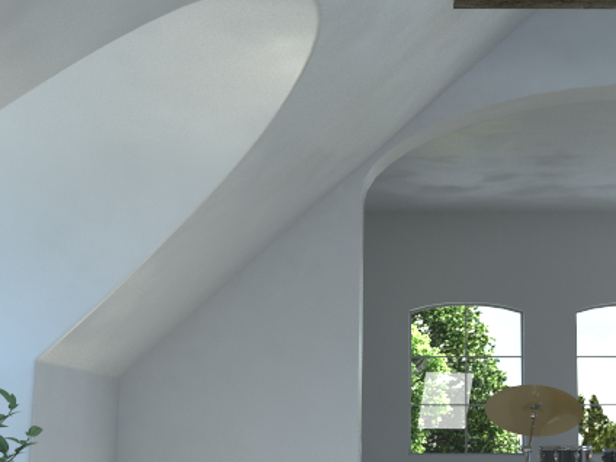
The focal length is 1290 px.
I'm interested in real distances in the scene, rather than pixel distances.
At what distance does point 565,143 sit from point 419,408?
329 centimetres

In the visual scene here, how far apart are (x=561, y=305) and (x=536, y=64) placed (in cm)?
522

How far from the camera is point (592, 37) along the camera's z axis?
5.68 metres

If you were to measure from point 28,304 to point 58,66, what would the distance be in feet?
6.17

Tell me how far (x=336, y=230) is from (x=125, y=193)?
1.46 meters

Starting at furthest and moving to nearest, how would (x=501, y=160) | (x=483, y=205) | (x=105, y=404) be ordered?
(x=483, y=205) > (x=501, y=160) > (x=105, y=404)

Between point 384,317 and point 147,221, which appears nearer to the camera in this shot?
point 147,221

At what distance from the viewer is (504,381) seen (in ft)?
35.0

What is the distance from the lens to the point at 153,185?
14.3ft

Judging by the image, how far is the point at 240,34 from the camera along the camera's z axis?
12.6 ft

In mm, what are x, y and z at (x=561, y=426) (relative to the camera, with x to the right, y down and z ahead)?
(1622, 1254, 8177)

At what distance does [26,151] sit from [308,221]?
1.63 metres

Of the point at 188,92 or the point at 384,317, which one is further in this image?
the point at 384,317

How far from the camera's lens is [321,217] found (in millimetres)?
5667

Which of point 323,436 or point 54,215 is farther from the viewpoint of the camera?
point 323,436

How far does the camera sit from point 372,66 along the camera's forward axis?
4.51m

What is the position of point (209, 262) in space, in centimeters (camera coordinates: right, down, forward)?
(-38, 12, 512)

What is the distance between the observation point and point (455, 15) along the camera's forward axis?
187 inches

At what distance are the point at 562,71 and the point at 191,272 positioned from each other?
6.27 feet

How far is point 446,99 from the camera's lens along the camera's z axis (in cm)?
570

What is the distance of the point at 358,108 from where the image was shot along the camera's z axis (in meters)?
4.84

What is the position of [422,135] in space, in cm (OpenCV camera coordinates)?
(51, -43, 577)

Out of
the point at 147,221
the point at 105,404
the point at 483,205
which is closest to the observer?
the point at 147,221
